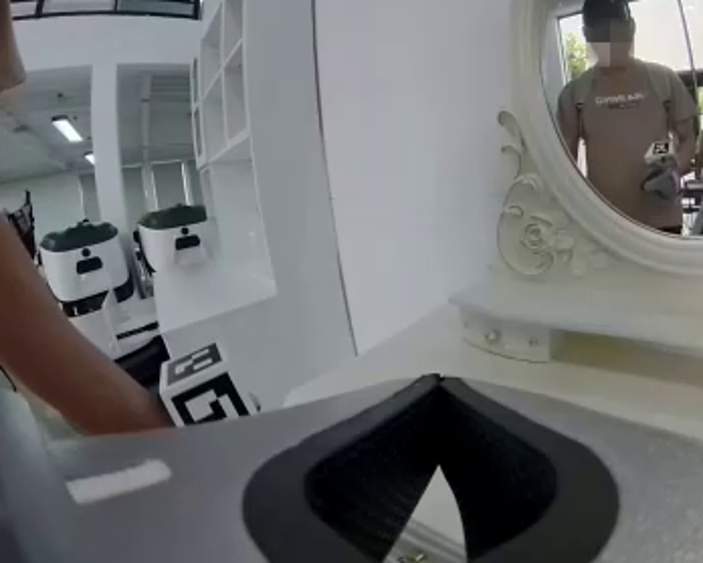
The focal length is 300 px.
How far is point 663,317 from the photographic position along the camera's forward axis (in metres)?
0.279

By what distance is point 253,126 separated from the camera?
0.862 meters

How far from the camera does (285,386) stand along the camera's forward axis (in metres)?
1.097

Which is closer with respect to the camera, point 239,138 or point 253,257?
point 239,138

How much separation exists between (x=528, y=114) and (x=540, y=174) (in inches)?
4.13

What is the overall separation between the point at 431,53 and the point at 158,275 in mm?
1791

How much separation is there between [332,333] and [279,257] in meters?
0.352

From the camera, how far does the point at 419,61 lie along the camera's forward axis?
57.0cm

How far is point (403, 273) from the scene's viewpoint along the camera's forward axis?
0.845m

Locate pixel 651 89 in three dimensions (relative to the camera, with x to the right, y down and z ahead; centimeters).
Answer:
(41.9, -27.2, 24.5)

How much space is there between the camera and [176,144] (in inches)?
141.39

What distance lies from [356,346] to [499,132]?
0.962m

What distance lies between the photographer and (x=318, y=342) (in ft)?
3.731

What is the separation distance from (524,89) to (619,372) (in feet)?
1.567

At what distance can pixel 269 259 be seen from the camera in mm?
978

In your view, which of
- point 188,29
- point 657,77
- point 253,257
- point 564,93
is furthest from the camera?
point 188,29

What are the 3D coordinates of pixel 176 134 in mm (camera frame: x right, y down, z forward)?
(-2302, -1745, 3549)

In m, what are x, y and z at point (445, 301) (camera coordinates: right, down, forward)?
(0.229, 0.054, 0.738)

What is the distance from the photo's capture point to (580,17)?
0.909 ft

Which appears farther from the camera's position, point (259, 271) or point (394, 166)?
point (259, 271)

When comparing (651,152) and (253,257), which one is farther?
(253,257)

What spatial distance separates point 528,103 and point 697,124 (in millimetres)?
270

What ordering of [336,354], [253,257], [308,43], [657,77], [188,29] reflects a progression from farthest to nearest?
1. [188,29]
2. [253,257]
3. [336,354]
4. [308,43]
5. [657,77]
